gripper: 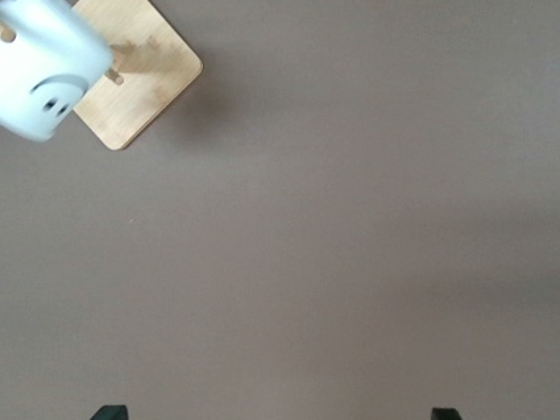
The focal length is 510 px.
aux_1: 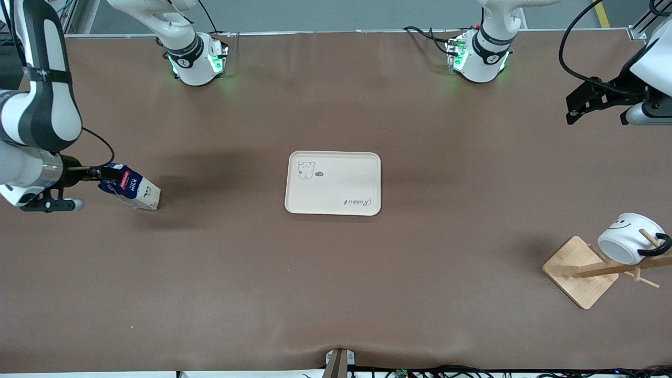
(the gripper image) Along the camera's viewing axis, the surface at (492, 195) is 62.1cm out.
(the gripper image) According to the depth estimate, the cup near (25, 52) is 37.1cm from the camera.
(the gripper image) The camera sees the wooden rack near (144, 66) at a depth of 64.8cm.
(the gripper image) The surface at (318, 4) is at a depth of 62.8cm.
